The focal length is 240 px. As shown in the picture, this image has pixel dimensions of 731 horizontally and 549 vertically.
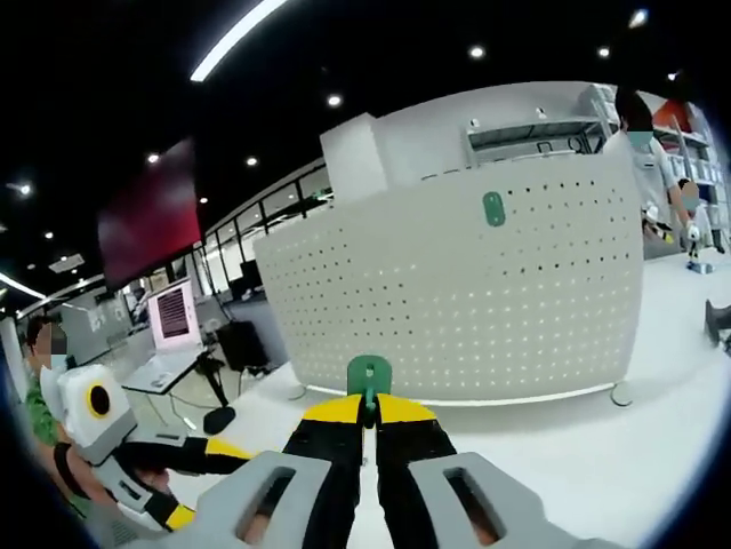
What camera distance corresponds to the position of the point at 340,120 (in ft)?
9.006

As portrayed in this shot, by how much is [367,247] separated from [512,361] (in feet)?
0.951

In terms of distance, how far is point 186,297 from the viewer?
0.633 metres

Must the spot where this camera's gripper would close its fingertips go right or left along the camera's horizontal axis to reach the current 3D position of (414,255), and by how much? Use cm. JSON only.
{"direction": "right", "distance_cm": 5.3}

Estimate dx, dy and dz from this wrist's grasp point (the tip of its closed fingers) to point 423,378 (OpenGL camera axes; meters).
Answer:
(0.082, -0.110, -0.262)

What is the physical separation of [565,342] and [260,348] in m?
2.703

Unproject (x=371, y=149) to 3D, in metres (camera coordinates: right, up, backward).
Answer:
(0.028, 1.512, -2.438)

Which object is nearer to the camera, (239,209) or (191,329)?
(191,329)

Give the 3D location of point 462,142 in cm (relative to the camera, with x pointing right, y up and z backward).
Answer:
(103.3, 156.6, -222.1)

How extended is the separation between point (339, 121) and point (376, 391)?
3499mm

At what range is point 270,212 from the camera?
4250 millimetres

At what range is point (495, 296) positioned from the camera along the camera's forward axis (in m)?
0.301

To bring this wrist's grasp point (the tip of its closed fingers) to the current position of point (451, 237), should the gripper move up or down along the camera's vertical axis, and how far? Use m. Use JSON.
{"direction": "up", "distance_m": 0.117}

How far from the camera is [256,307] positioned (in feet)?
7.467

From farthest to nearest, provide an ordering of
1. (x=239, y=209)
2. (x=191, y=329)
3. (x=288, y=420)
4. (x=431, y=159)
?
(x=239, y=209) → (x=431, y=159) → (x=191, y=329) → (x=288, y=420)

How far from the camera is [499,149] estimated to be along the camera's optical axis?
2022mm

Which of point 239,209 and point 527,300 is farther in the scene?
point 239,209

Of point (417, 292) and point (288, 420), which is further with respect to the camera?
point (288, 420)

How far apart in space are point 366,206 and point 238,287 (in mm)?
2728

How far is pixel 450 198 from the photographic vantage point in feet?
0.963

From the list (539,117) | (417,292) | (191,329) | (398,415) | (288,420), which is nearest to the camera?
(398,415)

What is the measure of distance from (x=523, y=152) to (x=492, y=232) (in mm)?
2588

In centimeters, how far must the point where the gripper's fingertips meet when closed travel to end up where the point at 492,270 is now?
23.8

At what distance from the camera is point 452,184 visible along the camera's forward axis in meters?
0.287

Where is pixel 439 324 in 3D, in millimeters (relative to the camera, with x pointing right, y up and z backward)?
(105, -62, -350)

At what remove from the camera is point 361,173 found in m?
2.570

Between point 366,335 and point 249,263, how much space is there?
2695mm
